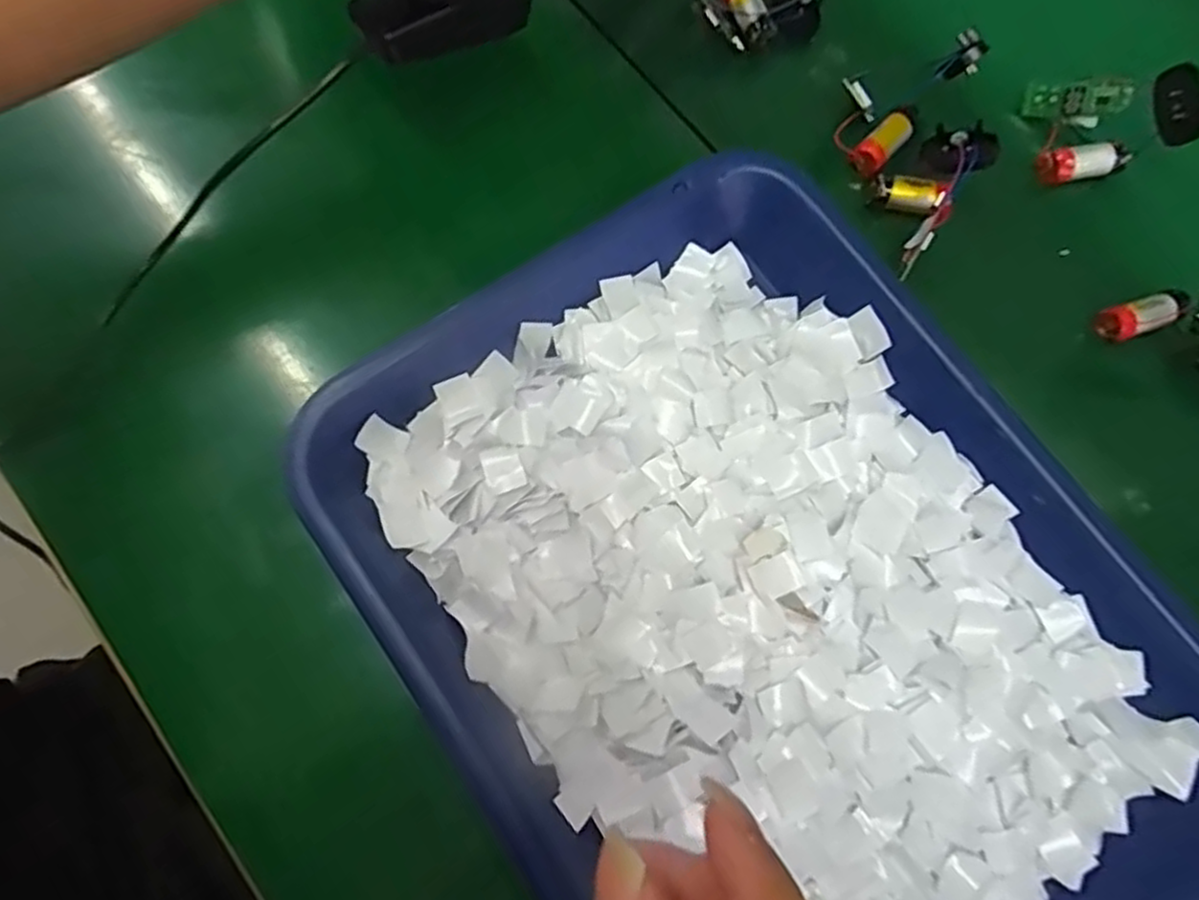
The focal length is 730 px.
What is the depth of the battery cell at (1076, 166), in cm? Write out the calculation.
Edges: (1035, 170), (1129, 154)
Real size ≈ 4.6 cm
Size in the image = √((1129 - 1035)² + (170 - 154)²) = 95 px
Distance = focal length · real size / size in the image = 730 · 4.6 / 95 = 35.3 cm
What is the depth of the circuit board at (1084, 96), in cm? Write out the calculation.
Edges: (1021, 103), (1134, 94)
Real size ≈ 5.5 cm
Size in the image = √((1134 - 1021)² + (103 - 94)²) = 113 px
Distance = focal length · real size / size in the image = 730 · 5.5 / 113 = 35.5 cm
